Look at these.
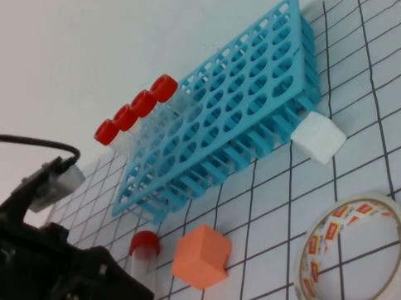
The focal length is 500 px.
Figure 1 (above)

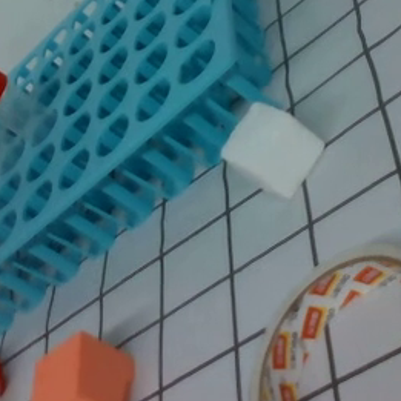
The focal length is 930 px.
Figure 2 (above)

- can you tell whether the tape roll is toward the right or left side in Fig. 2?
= right
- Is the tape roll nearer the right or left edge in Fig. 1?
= right
